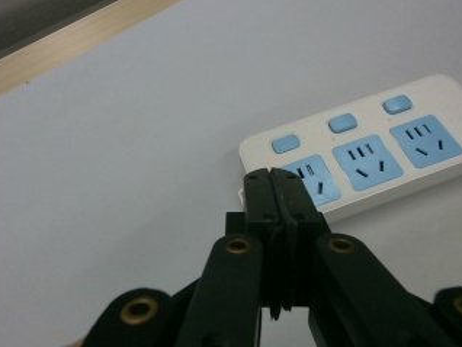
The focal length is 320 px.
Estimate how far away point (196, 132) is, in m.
0.267
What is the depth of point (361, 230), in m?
0.214
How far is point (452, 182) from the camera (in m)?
0.224
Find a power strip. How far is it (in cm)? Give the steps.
Position in the image: (385, 145)
Edges: (358, 101), (391, 199)
Size in the image = √((391 - 358)² + (199 - 101)²) = 103 px
Physical size ≈ 7.3 cm
Distance = focal length × physical size / size in the image = 320 × 7.3 / 103 = 22.7 cm
